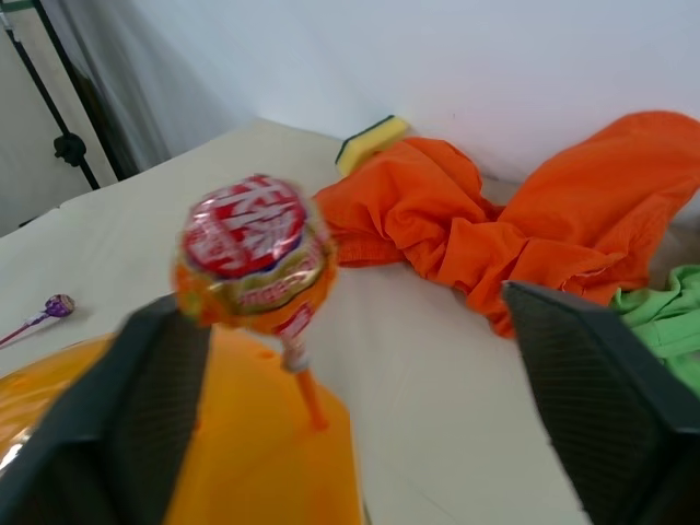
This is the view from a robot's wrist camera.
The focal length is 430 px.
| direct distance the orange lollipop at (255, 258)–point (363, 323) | 34.6 cm |
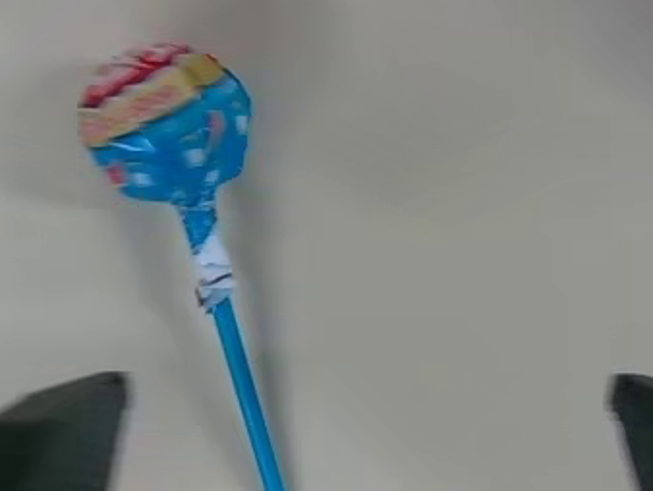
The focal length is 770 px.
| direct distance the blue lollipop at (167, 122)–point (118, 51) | 2.3 cm |
